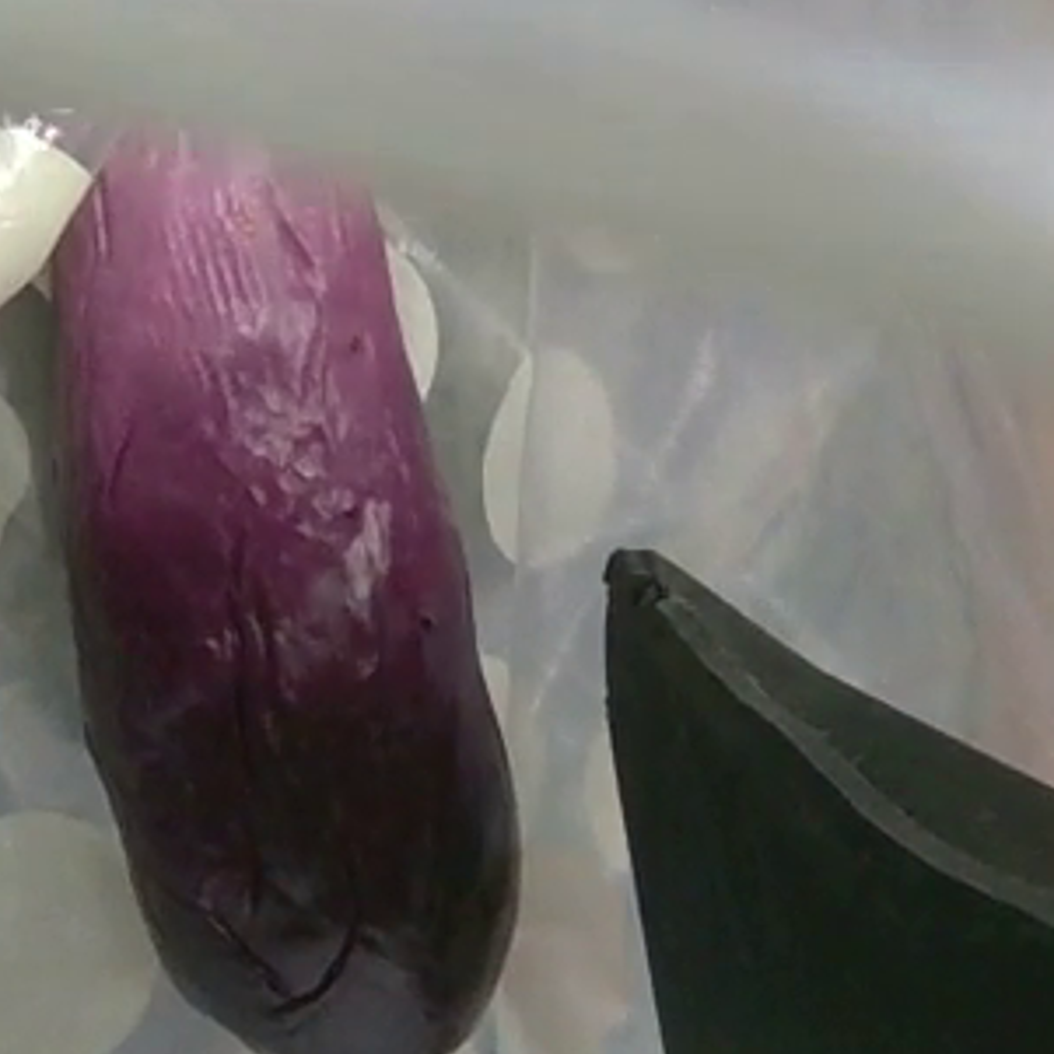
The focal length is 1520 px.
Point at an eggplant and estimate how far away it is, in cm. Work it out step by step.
Location: (295, 751)
Edges: (79, 649), (467, 569)
Size in pixels = √((467 − 79)² + (649 − 569)²) = 396 px
Real size ≈ 3.8 cm
Distance from the camera = focal length × real size ÷ size in pixels = 1520 × 3.8 ÷ 396 = 14.6 cm
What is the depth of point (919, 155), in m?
0.23
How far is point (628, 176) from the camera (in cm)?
21.5
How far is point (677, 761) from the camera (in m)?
0.12
